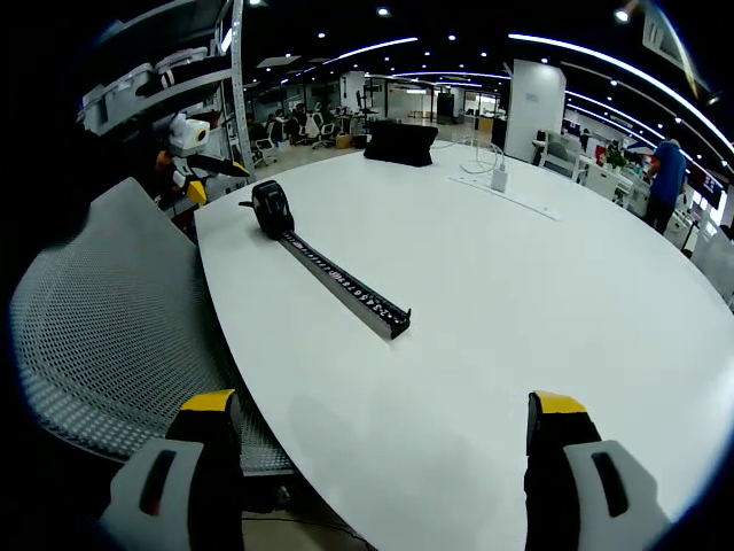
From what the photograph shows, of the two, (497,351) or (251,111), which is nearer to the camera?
(497,351)

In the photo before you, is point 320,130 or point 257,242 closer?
point 257,242

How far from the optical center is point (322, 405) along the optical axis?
0.172 m

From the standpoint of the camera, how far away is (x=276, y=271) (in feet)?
0.990

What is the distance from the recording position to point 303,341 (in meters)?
0.219

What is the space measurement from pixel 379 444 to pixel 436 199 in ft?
1.436

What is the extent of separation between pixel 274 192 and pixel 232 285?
6.04 inches

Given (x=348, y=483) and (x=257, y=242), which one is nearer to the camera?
(x=348, y=483)

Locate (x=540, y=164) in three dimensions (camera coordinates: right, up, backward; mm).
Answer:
(2000, 1431, -2207)

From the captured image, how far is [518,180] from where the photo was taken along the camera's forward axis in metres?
0.598

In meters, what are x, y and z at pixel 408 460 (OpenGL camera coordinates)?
(0.023, -0.125, -0.137)

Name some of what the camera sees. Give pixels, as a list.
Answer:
- grey mesh chair [104,343]

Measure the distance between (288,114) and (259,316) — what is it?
588.3 centimetres

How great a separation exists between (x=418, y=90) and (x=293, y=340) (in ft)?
22.237

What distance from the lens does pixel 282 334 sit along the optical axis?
226mm

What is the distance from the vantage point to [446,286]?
0.269 m

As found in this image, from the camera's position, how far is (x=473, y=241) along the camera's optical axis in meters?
0.339

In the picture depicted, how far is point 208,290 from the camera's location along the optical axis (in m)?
0.323
